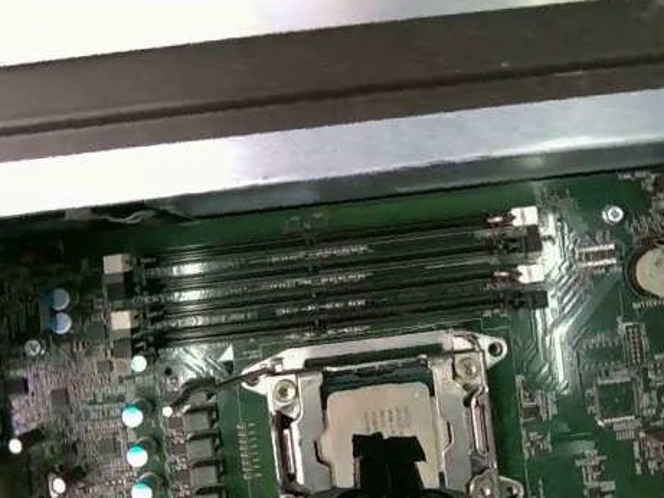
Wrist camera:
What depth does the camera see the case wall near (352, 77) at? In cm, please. approx. 7.1 centimetres
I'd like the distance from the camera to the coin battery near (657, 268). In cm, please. approx. 21.2 centimetres
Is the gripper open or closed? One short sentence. I can't say for sure, as only a dark shape at the bottom edge is visible.
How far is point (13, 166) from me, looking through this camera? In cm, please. approx. 7.2 centimetres
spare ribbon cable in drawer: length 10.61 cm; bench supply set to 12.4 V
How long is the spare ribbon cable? 10.61 cm
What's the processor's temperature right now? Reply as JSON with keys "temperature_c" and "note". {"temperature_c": null, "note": "can't tell the temperature from a photo"}
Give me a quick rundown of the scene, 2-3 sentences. It's a view down onto a green circuit board with a processor in a metal socket frame and a row of long dark memory slots above it. Metal and dark bands of what looks like the case run across the top, and a round coin battery is partly in view at the right. A black shape at the bottom edge covers part of the processor.
